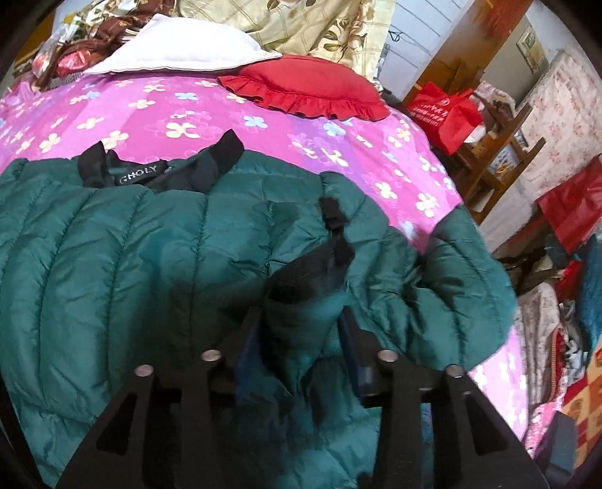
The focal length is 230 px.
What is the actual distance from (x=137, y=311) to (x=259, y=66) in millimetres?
449

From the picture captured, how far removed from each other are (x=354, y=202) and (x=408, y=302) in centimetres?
10.4

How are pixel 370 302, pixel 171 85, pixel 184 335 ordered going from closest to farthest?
pixel 184 335 < pixel 370 302 < pixel 171 85

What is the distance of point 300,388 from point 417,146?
1.891 feet

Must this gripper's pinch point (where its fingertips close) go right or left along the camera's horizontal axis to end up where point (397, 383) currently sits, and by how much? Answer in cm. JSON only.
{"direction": "right", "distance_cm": 2.9}

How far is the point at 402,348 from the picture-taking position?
152 millimetres

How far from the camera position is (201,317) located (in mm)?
109

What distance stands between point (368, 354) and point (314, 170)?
25.1 cm

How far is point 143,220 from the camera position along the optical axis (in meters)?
0.12

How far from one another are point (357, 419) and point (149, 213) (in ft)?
0.62

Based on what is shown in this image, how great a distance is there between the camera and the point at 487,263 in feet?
0.55

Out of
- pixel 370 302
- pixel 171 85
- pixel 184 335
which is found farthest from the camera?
pixel 171 85

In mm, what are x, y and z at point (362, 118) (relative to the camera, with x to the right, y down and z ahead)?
(143, -313, 461)

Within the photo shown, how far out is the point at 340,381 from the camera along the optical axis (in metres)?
0.14

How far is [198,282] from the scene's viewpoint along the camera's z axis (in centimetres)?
11.7

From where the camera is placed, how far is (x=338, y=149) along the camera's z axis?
339 mm

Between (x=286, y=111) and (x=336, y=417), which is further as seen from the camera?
(x=286, y=111)

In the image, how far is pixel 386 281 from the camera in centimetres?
18.1

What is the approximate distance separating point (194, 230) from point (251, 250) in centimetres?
3.7

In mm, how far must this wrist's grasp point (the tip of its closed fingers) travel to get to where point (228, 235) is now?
63

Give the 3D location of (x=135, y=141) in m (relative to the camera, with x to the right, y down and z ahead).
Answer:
(-0.199, -0.133, 0.201)

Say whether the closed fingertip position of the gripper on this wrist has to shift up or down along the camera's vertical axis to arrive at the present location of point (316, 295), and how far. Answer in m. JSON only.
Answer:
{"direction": "up", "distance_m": 0.019}

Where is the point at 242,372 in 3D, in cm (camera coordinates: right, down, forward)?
(-2.0, 4.1, 7.0)

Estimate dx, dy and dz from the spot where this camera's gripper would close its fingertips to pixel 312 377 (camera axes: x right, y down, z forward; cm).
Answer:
(0.7, 4.5, 0.2)

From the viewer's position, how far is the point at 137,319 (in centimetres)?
9.0

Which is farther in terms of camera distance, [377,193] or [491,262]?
[377,193]
